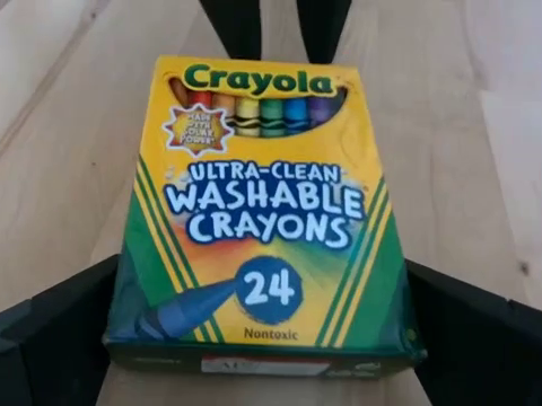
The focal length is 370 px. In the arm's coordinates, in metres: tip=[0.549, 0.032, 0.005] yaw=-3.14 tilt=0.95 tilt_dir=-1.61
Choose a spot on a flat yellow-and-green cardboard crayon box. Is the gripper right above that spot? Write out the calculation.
Flat yellow-and-green cardboard crayon box: pixel (262, 209)
Where the gripper would land: (252, 266)
Offset right in the picture ≈ 0.000 m
Offset up in the picture ≈ 0.007 m
Picture right, in the arm's axes = (cos(yaw), sin(yaw)) = (cos(-3.14), sin(-3.14)) = (-1.000, -0.002)
Picture up, in the arm's axes = (-sin(yaw), cos(yaw)) = (0.002, -1.000)
Move = offset right × picture right + offset up × picture up = 0.000 × (-1.000, -0.002) + 0.007 × (0.002, -1.000) = (0.000, -0.007) m
Goal = tip + move = (0.549, 0.032) + (0.000, -0.007) = (0.549, 0.025) m
Length of the move = √(0.000² + (-0.007)²) = 0.007 m
Lined up (within 0.02 m)? 0.007 < 0.02, so yes
